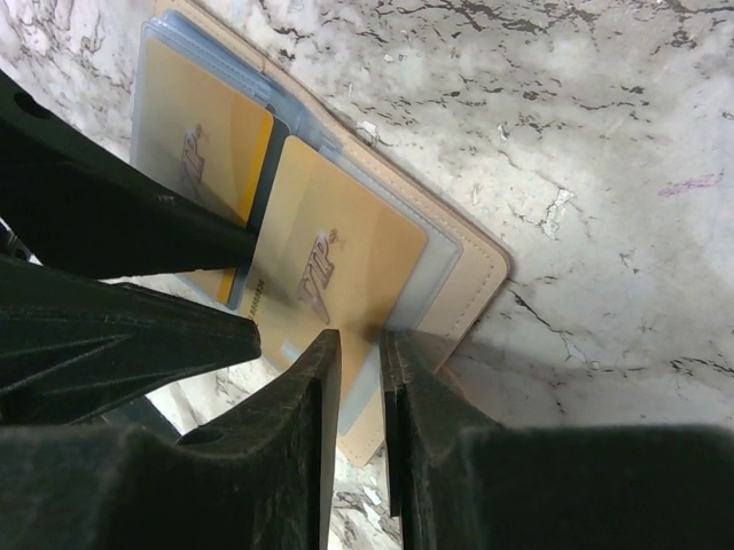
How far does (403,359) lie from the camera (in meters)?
0.115

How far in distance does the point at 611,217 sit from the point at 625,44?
0.034m

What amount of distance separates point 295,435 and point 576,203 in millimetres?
79

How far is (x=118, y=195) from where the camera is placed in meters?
0.153

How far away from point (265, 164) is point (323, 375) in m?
0.082

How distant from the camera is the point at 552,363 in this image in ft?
0.408

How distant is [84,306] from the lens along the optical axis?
125mm

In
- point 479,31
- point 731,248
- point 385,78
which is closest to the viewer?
point 731,248

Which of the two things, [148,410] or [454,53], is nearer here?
[454,53]

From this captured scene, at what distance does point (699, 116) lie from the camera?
9.0 centimetres

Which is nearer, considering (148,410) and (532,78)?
(532,78)

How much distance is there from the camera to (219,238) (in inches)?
6.71

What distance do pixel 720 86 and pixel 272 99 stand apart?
0.118m

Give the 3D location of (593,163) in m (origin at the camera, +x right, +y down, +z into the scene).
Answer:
(0.049, -0.024, 0.105)

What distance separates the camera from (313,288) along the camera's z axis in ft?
0.541

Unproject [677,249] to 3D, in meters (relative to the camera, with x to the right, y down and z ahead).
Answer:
(0.063, -0.005, 0.098)

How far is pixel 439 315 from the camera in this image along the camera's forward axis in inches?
5.58
